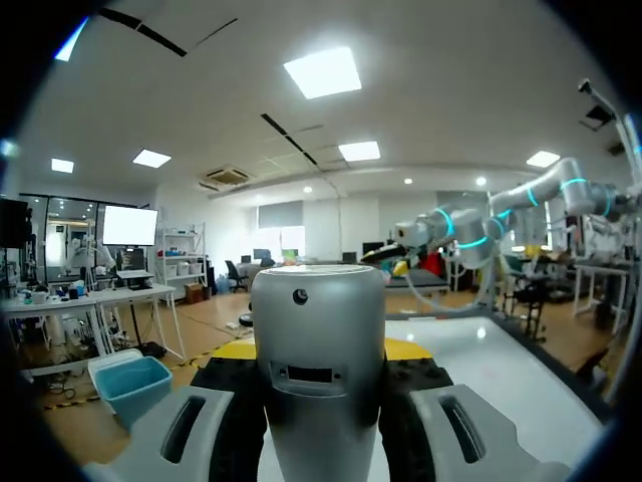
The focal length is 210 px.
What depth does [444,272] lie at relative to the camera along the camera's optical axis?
3.99 metres

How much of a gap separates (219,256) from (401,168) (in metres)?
4.86

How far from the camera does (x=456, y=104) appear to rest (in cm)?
169.6

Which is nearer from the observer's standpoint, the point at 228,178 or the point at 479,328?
the point at 479,328

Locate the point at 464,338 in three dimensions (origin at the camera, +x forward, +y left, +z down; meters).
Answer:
(0.483, -0.405, 0.264)

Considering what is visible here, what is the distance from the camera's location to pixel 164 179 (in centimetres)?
332.6

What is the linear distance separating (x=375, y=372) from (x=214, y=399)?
0.192 feet

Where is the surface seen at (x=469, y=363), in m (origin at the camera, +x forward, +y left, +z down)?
(0.355, -0.332, 0.265)

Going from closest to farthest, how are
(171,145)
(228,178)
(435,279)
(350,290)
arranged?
(350,290)
(435,279)
(171,145)
(228,178)

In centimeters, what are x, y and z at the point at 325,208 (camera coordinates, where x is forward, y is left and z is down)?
(532.4, 1.4, -101.2)

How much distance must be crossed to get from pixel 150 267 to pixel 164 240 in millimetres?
877

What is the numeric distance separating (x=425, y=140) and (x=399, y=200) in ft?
7.65

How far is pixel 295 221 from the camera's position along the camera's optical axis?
546.5cm

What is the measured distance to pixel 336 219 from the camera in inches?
207.69

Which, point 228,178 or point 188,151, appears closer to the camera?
point 188,151

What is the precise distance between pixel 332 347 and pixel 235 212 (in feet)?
20.70

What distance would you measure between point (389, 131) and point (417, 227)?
2.62 m

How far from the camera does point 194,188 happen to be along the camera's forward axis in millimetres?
4276

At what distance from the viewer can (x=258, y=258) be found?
5.61m

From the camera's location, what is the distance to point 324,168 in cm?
396.8

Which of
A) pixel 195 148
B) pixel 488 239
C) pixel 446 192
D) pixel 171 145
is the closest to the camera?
pixel 488 239

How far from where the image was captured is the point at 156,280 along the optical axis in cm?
341.8

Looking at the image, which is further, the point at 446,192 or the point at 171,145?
the point at 446,192
